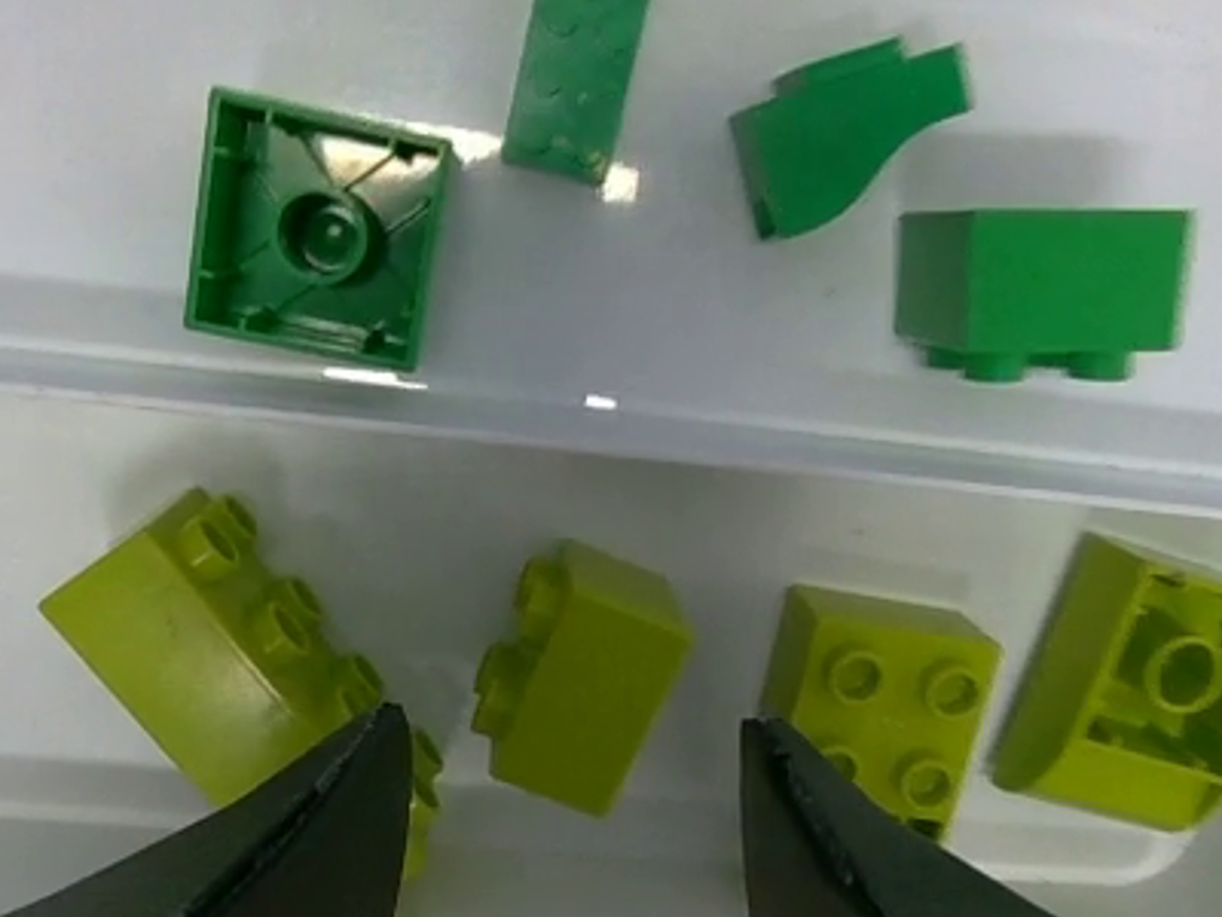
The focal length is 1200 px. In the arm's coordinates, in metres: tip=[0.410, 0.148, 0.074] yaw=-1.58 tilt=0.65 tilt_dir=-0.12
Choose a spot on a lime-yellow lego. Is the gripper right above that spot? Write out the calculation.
Lime-yellow lego: pixel (884, 680)
Spot straight below the gripper: (565, 673)
Error right in the image: about 0.050 m
Error up in the image: about -0.005 m
Image right, in the arm's axes = (cos(yaw), sin(yaw)) = (cos(-1.58), sin(-1.58)) = (-0.009, -1.000)
Image up, in the arm's axes = (-sin(yaw), cos(yaw)) = (1.000, -0.009)
Move = error right * image right + error up * image up = 0.050 * (-0.009, -1.000) + (-0.005) * (1.000, -0.009) = (-0.005, -0.050) m
Goal = tip + move = (0.410, 0.148) + (-0.005, -0.050) = (0.405, 0.098) m
Distance to move = sqrt((-0.005)^2 + (-0.050)^2) = 0.050 m
Lined up (within 0.02 m)? 0.050 >= 0.02, so no
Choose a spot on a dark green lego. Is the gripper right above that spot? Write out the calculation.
Dark green lego: pixel (322, 206)
Spot straight below the gripper: (565, 673)
Error right in the image: about -0.034 m
Error up in the image: about 0.066 m
Image right, in the arm's axes = (cos(yaw), sin(yaw)) = (cos(-1.58), sin(-1.58)) = (-0.009, -1.000)
Image up, in the arm's axes = (-sin(yaw), cos(yaw)) = (1.000, -0.009)
Move = error right * image right + error up * image up = -0.034 * (-0.009, -1.000) + 0.066 * (1.000, -0.009) = (0.066, 0.033) m
Goal = tip + move = (0.410, 0.148) + (0.066, 0.033) = (0.476, 0.181) m
Distance to move = sqrt(0.066^2 + 0.033^2) = 0.074 m
Lined up (within 0.02 m)? 0.074 >= 0.02, so no
